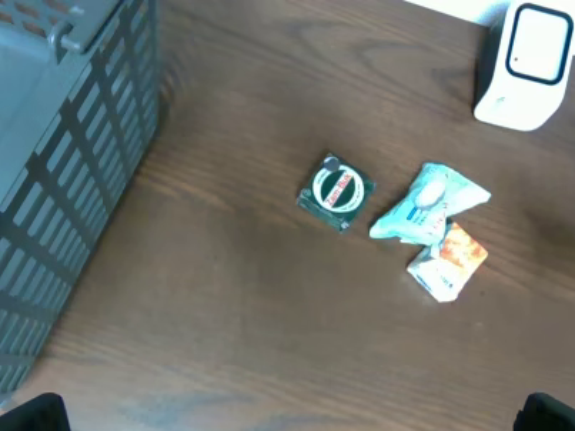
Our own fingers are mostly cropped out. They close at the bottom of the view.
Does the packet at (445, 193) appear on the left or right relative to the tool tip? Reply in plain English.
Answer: The packet at (445, 193) is positioned to the gripper's right.
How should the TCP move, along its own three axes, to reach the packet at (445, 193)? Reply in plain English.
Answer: In the end effector's own frame, reaching the packet at (445, 193) takes a move of 16.8 cm to the right, 8.4 cm down and 40.4 cm forward.
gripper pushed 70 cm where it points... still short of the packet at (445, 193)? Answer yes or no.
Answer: no
